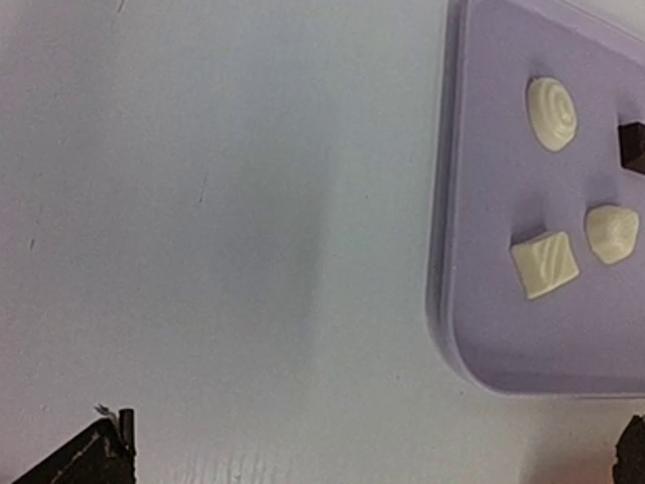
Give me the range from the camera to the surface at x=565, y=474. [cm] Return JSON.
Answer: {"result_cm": 25.2}
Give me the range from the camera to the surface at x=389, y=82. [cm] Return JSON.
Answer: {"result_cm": 25.6}
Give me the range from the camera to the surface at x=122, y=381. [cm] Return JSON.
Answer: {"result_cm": 19.9}
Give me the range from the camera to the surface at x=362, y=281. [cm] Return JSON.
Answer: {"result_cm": 23.6}
